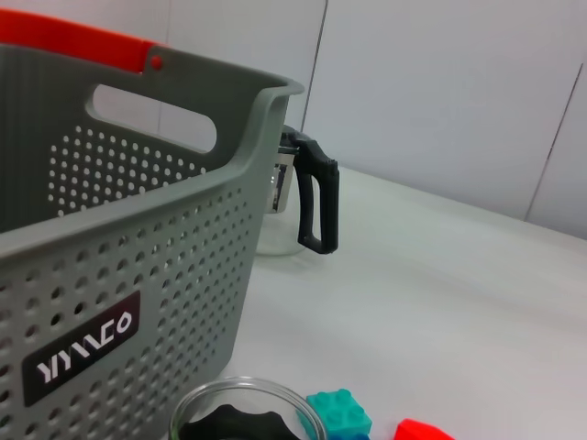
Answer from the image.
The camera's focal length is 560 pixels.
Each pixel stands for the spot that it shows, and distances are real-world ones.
<question>need distance point (125, 78) to point (76, 280)
Round it. Reply in plain English.</question>
<answer>24 centimeters</answer>
<question>What depth would a depth sensor at the camera report for point (125, 78)? Round it. Reply in plain English.</question>
<answer>It's roughly 40 centimeters from the lens.</answer>
<question>depth of point (497, 62) relative to point (72, 166), how much more
Round it. Reply in plain English.</question>
<answer>Roughly 41 centimeters.</answer>
<question>What is the depth value of point (293, 259)? Round it. Reply in plain English.</question>
<answer>About 58 centimeters from the camera.</answer>
